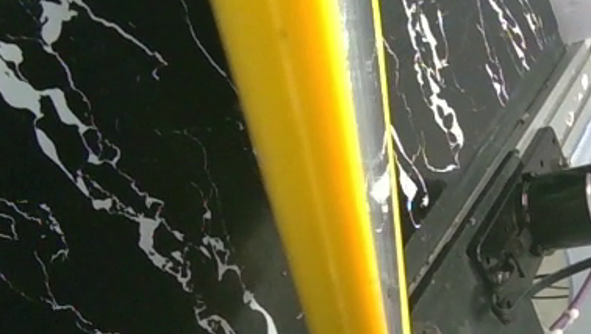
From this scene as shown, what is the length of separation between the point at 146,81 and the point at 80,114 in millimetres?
34

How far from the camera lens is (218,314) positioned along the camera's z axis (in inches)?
11.53

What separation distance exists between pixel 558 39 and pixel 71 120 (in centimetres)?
54.8

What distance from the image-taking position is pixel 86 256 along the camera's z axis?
0.258m

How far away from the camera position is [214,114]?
0.317 m

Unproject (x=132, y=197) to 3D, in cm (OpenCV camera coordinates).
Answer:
(-6.2, 1.3, 27.8)

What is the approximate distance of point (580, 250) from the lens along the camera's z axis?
56.7 cm

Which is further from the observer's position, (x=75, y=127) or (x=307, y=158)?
(x=75, y=127)

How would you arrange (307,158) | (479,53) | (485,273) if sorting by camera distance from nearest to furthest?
(307,158) < (485,273) < (479,53)

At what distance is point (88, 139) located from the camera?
0.885ft

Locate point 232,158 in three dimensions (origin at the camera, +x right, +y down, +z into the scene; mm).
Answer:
(-27, -3, 319)

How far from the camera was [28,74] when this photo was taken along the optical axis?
0.260m

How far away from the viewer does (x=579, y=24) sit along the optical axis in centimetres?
71.1

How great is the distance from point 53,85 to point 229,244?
0.308 feet

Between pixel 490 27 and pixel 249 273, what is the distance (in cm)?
34.1

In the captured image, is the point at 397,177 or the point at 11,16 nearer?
the point at 11,16

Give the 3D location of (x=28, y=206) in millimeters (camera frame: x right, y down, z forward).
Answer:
(-90, 15, 248)

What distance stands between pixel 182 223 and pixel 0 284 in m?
0.076

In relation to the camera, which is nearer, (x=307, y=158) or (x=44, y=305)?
(x=307, y=158)

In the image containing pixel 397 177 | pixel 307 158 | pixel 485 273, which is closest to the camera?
pixel 307 158

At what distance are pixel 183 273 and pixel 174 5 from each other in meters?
0.117

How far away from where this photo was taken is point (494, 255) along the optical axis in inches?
18.35

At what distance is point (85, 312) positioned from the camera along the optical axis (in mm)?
252
